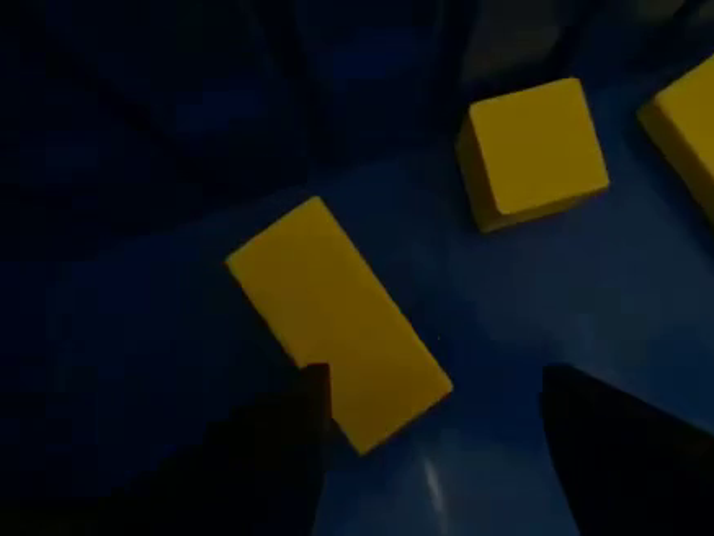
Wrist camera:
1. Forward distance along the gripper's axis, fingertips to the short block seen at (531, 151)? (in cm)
Approx. 3.2 centimeters.
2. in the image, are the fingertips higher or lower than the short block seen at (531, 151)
Lower.
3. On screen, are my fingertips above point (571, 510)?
Yes.
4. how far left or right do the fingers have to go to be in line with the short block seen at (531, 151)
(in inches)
Right: 0.9 inches.
